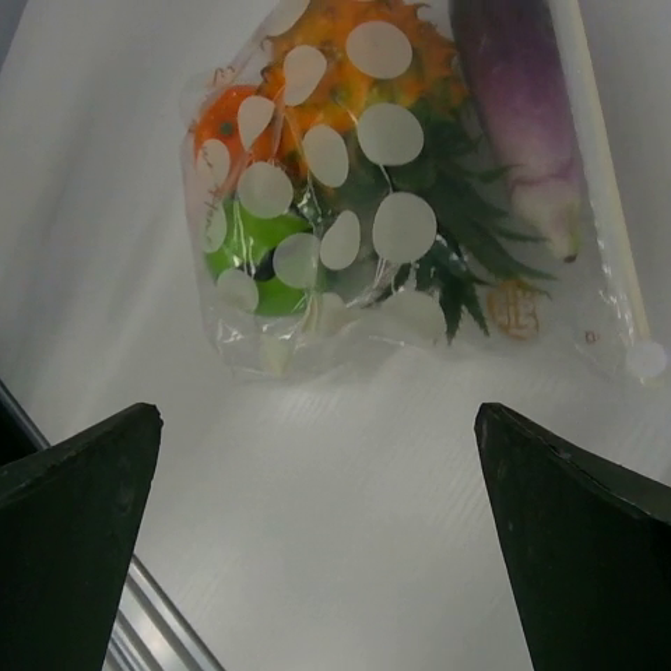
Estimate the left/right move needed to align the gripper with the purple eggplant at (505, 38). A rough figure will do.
Right 0.09 metres
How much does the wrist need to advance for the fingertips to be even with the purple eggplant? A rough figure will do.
0.19 metres
